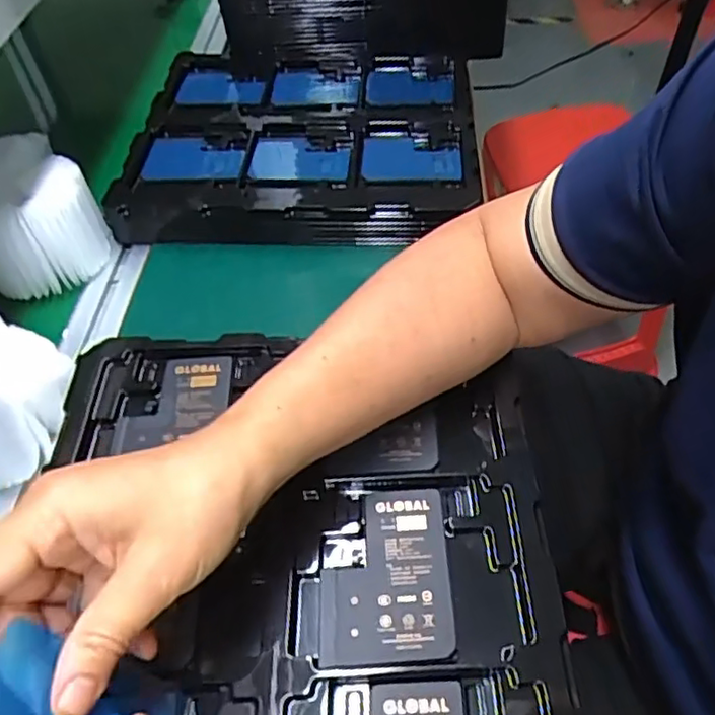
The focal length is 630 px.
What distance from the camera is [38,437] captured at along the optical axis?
418 mm

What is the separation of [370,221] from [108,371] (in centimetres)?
23.3

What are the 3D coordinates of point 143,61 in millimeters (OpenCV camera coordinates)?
(-316, -441, 958)

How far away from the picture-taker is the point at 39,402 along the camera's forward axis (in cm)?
41.9

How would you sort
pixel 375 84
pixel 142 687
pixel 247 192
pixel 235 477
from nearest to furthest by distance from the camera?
pixel 235 477 < pixel 142 687 < pixel 247 192 < pixel 375 84

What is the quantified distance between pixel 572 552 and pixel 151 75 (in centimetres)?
90.9

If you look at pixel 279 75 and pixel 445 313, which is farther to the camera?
pixel 279 75

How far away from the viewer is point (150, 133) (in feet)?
2.04

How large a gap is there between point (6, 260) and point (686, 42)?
112.6 cm

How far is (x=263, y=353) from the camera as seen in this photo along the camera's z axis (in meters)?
0.42

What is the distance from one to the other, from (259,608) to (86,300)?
0.30 m

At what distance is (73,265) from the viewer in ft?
1.72

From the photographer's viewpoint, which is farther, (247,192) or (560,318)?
(247,192)

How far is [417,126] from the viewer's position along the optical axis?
59.6cm

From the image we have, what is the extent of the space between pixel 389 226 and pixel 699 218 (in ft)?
0.99

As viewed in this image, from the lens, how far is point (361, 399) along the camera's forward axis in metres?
0.32

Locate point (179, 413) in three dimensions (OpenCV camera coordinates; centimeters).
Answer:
(-10.9, 3.4, 39.8)

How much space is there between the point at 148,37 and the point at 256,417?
0.82 m

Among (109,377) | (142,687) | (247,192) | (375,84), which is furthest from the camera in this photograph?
(375,84)

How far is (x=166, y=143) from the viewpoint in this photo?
0.60 meters

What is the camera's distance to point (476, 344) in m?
0.36

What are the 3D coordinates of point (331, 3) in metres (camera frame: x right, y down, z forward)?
(-0.026, -0.374, 0.666)
